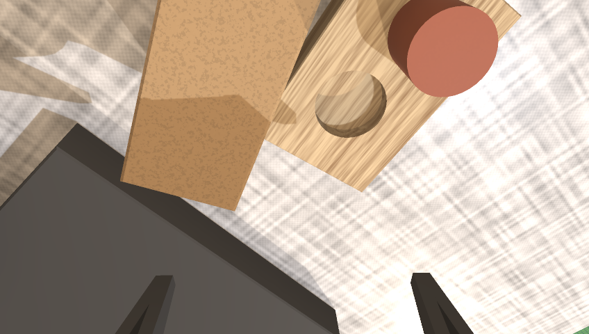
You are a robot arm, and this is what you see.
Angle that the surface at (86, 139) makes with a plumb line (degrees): 0°
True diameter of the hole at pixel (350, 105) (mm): 27 millimeters
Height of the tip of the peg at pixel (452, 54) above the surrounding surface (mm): 22 millimeters
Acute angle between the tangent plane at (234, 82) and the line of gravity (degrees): 90°
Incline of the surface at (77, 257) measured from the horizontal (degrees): 0°
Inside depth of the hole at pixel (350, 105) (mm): 7 millimeters
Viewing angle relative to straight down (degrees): 33°
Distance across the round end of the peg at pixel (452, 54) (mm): 27 millimeters
